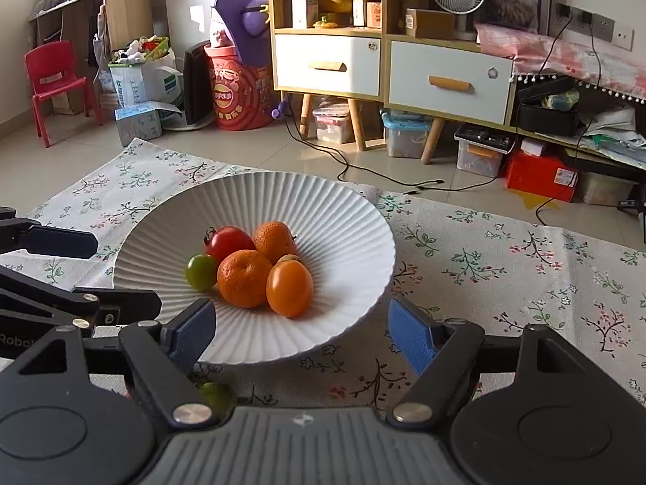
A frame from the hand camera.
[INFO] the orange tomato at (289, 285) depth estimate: 23.9 centimeters
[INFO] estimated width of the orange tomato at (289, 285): 3.1 centimeters
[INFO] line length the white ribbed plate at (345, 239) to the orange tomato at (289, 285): 7.7 centimeters
